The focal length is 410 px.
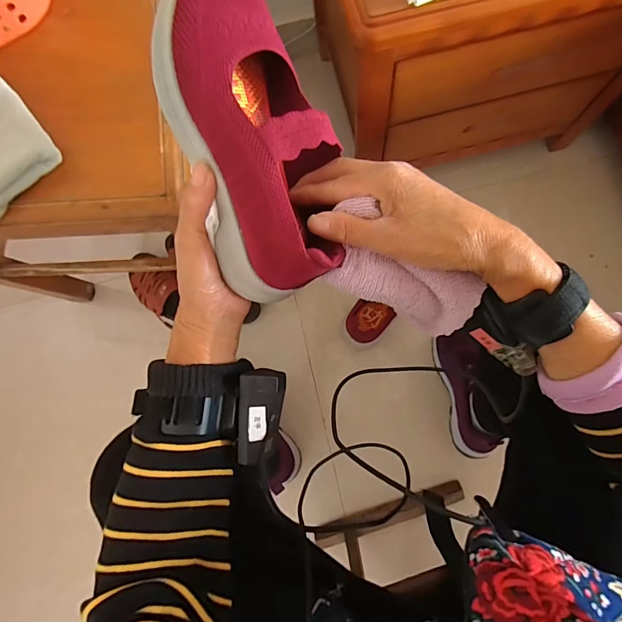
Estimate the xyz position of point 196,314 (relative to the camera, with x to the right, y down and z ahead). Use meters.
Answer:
(-0.085, 0.002, 0.318)

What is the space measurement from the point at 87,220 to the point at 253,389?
0.806 feet

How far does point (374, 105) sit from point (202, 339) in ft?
1.24

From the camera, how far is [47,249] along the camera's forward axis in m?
0.86

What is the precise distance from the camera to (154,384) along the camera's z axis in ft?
1.06

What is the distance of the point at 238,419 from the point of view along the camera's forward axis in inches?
12.77

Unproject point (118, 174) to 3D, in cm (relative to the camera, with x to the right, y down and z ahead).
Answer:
(-18.8, -13.5, 41.0)

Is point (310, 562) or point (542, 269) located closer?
point (542, 269)

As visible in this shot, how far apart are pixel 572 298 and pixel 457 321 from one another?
0.245 ft

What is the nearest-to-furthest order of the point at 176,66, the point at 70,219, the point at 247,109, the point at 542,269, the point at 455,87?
1. the point at 542,269
2. the point at 176,66
3. the point at 247,109
4. the point at 70,219
5. the point at 455,87

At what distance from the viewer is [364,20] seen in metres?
0.38

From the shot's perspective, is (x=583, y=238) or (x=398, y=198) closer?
(x=398, y=198)

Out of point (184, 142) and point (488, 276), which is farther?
point (184, 142)

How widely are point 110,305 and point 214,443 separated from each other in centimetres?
66.8

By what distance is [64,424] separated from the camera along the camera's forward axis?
86.2 cm

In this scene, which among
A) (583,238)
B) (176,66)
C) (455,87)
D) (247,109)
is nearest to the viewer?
(176,66)

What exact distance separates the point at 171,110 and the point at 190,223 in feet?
0.25

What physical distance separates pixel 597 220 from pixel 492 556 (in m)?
0.75

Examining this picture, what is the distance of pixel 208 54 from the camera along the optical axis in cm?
25.8

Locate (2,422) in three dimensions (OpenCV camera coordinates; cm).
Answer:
(-56.3, 20.0, 83.0)

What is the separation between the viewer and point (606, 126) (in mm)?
719

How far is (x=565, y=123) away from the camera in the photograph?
26.62 inches

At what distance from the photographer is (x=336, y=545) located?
28.42 inches
